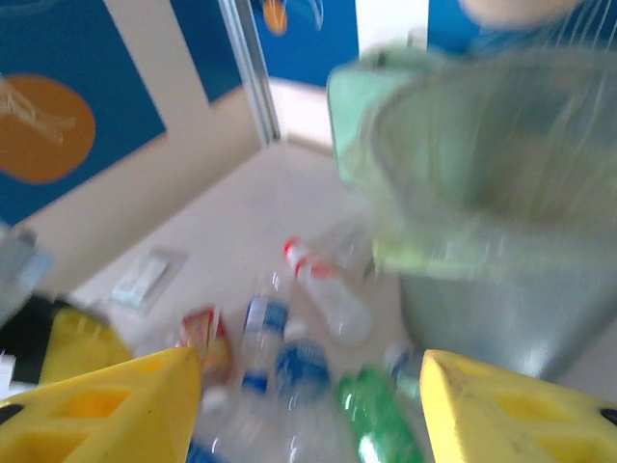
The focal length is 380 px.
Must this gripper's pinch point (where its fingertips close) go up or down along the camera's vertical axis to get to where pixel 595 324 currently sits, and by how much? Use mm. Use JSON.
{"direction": "down", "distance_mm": 42}

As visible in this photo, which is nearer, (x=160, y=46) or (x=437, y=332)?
(x=437, y=332)

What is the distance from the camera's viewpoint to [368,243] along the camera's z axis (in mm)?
572

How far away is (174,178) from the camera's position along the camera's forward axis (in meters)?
0.80

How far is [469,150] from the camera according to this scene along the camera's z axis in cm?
44.7

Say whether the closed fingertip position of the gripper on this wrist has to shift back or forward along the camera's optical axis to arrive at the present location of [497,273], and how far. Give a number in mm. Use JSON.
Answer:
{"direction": "forward", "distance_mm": 164}

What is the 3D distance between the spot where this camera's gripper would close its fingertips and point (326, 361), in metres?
0.37

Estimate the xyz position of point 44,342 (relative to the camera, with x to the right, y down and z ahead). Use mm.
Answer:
(-165, 70, 236)

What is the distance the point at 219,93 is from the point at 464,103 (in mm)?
550

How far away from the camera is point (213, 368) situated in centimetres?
45.4

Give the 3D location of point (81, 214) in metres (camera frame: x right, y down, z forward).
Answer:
(-0.404, -0.030, 0.675)

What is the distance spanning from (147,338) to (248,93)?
561 millimetres

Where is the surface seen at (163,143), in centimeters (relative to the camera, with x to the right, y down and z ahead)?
(-28.3, -17.4, 74.6)

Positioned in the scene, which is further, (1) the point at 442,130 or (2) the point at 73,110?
(2) the point at 73,110

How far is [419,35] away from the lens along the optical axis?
552mm

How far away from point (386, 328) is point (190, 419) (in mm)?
443

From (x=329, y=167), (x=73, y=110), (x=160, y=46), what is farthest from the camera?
(x=329, y=167)

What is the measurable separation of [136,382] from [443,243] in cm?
22.9

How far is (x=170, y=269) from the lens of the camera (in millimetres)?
651

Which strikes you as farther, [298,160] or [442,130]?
[298,160]

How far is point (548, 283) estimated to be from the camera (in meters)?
0.26

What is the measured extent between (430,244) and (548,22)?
0.36 meters

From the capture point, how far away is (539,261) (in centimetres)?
23.1

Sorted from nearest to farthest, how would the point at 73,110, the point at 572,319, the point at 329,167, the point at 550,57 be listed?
1. the point at 572,319
2. the point at 550,57
3. the point at 73,110
4. the point at 329,167

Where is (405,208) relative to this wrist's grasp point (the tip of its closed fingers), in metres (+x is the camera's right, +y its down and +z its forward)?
(0.068, -0.049, 0.171)

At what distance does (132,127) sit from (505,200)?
2.058 feet

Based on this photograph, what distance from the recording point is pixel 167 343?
48.9 centimetres
